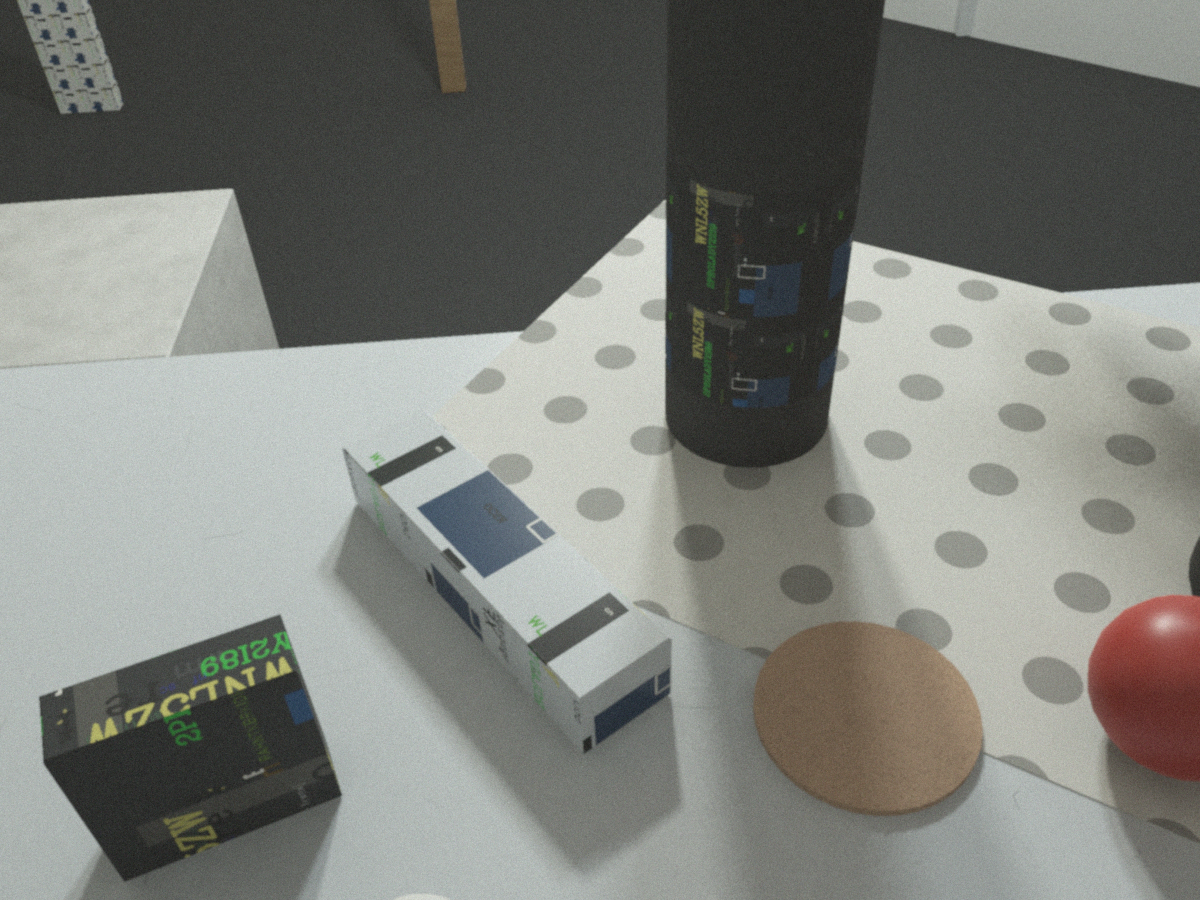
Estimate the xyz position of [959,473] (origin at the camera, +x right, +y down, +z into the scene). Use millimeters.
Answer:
(182, 12, 543)

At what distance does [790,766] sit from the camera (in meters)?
0.418

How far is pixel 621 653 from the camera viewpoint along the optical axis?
1.379ft

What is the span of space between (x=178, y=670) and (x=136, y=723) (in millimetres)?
22

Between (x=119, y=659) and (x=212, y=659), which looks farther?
(x=119, y=659)

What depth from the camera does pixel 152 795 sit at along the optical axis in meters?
0.374

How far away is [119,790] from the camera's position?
14.41 inches

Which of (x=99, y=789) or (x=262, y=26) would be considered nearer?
(x=99, y=789)

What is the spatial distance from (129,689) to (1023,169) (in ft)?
8.792

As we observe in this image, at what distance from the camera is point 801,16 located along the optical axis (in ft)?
1.315

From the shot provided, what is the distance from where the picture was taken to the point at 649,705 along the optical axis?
17.43 inches

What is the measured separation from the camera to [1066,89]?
2.968m

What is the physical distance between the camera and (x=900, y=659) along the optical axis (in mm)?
454

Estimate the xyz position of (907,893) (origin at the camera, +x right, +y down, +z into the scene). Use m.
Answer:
(0.110, 0.158, 0.383)

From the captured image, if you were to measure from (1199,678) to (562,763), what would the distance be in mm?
235

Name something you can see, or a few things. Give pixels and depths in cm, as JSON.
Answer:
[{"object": "coaster", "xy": [867, 718], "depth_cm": 43.3}]

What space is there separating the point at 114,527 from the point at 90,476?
0.046 metres

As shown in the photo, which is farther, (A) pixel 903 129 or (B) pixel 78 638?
(A) pixel 903 129
